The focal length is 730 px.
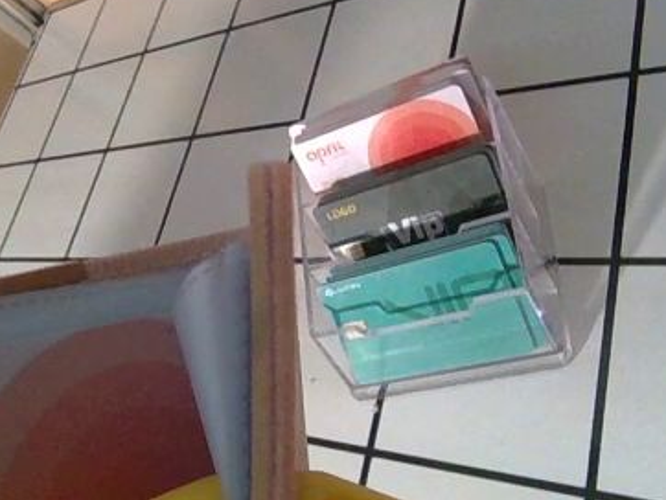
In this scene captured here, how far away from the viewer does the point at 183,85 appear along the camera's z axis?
56.9 centimetres

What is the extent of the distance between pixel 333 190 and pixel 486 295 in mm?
92

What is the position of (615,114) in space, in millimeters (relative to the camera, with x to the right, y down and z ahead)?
(134, -65, 363)

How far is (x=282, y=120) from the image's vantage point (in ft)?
1.599

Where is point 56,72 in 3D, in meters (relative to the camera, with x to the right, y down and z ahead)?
(-0.277, -0.178, 0.699)

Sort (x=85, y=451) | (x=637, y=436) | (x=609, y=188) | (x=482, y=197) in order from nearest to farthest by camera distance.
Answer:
(x=85, y=451), (x=637, y=436), (x=482, y=197), (x=609, y=188)

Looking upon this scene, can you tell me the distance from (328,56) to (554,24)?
14.9 centimetres

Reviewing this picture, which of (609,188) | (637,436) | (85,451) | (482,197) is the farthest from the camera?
(609,188)

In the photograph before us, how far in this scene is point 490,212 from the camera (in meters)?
0.324

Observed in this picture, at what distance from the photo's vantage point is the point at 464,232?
317mm

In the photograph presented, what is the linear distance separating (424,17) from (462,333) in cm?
22.5

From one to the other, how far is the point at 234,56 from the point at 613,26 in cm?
27.4

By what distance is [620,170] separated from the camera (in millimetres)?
350

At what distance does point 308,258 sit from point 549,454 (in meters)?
0.159

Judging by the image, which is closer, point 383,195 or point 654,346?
point 654,346

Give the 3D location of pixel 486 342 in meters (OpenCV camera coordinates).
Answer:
(0.066, 0.040, 0.326)

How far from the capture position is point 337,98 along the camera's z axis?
18.43 inches

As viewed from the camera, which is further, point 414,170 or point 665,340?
point 414,170

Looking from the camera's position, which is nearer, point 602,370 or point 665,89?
point 602,370

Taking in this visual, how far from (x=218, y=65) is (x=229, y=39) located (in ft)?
0.079

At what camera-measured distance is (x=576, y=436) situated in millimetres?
309

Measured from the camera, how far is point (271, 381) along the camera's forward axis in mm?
67

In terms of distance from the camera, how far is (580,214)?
1.150 ft
